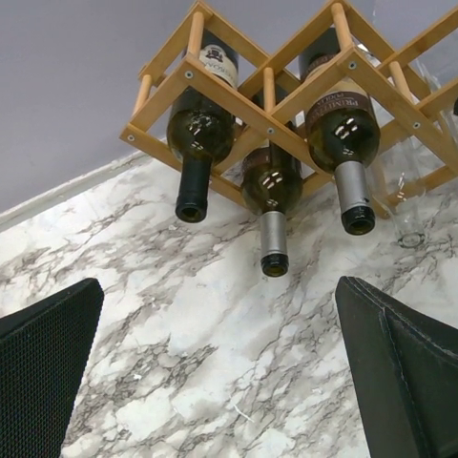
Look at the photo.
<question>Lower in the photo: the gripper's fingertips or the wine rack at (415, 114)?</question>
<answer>The gripper's fingertips are lower in the photo.</answer>
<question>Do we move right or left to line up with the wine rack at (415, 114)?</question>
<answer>For the wine rack at (415, 114), it's right.</answer>
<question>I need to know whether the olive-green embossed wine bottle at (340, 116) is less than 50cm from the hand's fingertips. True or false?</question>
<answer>true</answer>
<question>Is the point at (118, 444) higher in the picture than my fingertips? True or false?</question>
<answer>False.</answer>
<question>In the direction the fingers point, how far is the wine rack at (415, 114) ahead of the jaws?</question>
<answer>27.7cm ahead.</answer>
